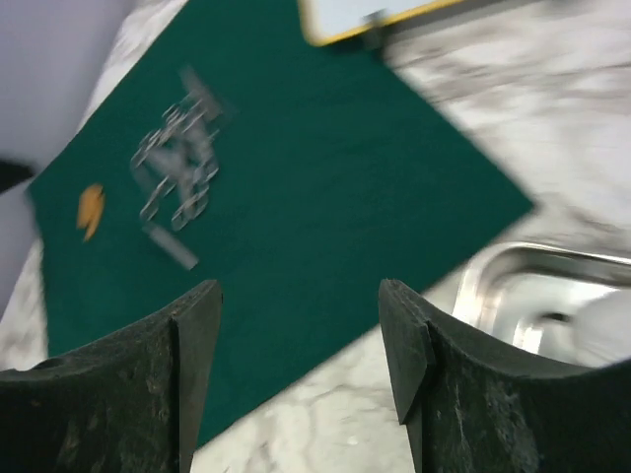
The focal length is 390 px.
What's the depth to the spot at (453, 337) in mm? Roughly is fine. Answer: 87
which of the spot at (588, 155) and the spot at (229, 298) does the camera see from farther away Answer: spot at (229, 298)
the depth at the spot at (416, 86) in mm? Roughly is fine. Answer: 351
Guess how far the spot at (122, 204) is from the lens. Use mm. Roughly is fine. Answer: 559
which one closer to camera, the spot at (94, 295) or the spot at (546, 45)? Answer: spot at (546, 45)
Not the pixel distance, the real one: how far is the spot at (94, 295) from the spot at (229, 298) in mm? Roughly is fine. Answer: 256
